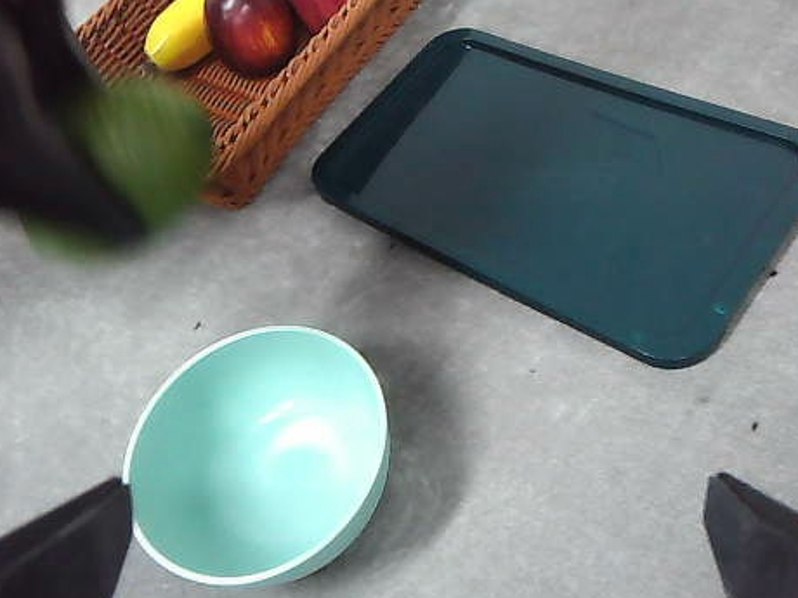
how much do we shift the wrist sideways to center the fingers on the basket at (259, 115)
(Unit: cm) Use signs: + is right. -9
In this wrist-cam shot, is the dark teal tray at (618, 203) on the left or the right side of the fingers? right
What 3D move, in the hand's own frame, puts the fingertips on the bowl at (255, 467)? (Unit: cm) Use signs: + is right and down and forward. (-8, 14, 23)
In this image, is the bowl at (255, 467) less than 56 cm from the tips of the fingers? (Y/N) Y
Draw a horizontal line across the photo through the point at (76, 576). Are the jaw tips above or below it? above
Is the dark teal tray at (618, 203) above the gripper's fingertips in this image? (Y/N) Y
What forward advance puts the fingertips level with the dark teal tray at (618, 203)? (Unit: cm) 32
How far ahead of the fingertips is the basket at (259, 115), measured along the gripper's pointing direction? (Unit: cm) 36
